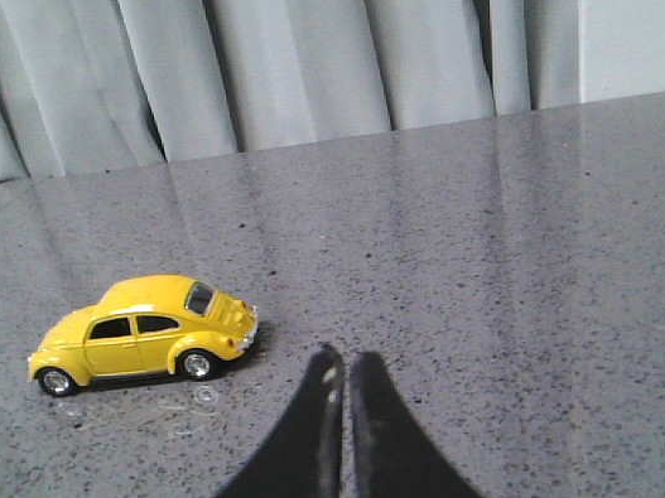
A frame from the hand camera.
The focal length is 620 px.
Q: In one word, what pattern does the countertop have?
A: Speckled
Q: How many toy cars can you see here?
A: There is one toy car.
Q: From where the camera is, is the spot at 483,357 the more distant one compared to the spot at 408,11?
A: No.
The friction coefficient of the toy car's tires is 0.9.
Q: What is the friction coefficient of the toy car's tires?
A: The friction coefficient of the toy car's tires is 0.9.
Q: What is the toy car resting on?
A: The toy car is on a dark speckled surface.
